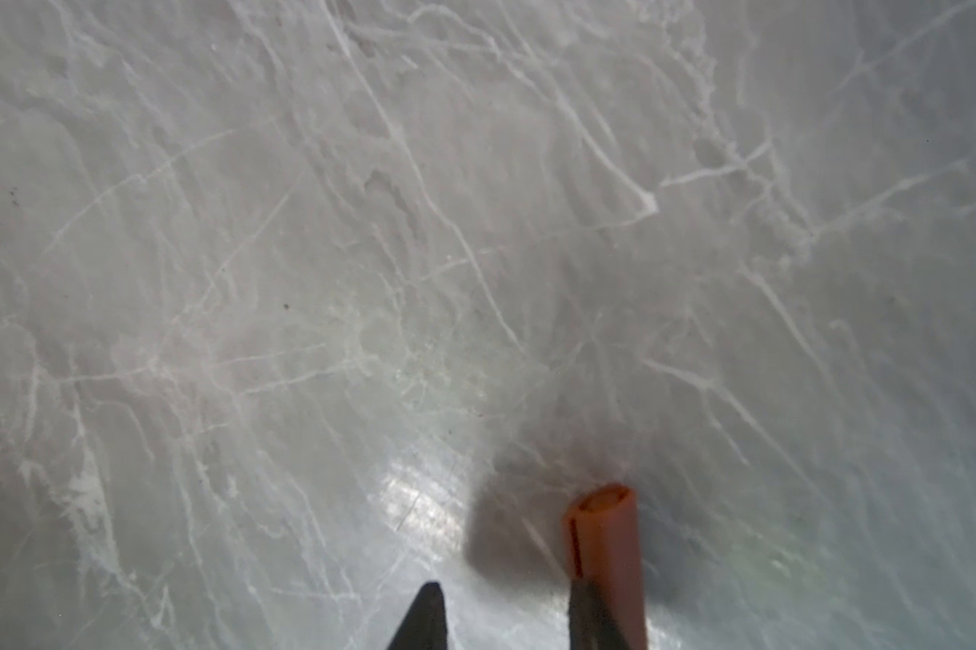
**How much must you move, and which ways, to put your fingers on the stubby brown plastic cap at [604, 547]? Round it.**
2 cm right, 1 cm up, 0 cm forward

